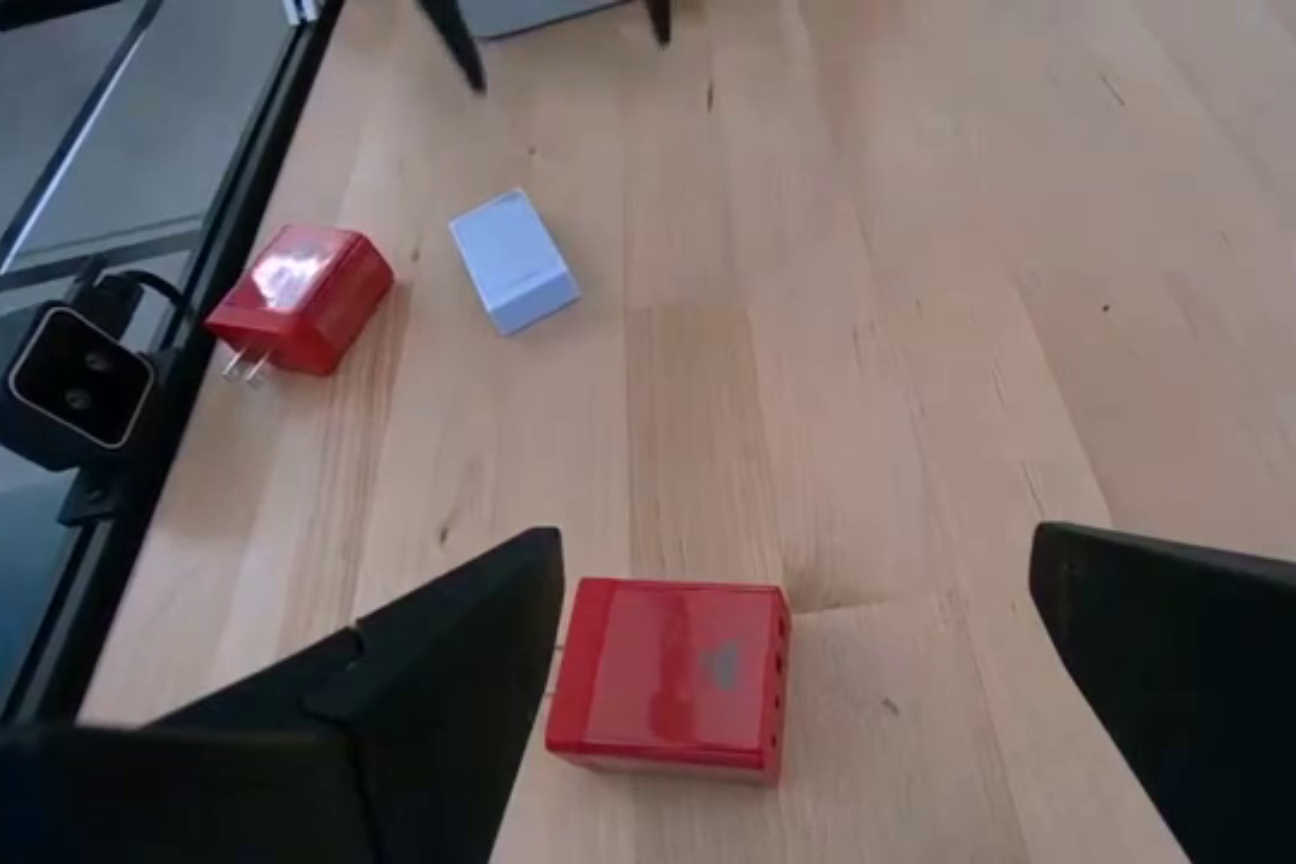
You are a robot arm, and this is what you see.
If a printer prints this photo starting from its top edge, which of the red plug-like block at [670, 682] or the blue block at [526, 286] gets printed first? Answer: the blue block
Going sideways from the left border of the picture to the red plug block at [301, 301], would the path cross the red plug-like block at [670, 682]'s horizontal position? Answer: no
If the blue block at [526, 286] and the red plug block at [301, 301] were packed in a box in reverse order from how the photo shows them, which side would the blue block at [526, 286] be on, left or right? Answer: left
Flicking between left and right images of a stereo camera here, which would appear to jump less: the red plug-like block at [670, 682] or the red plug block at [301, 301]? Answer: the red plug block
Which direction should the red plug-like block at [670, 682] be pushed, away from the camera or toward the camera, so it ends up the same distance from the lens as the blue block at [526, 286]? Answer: away from the camera
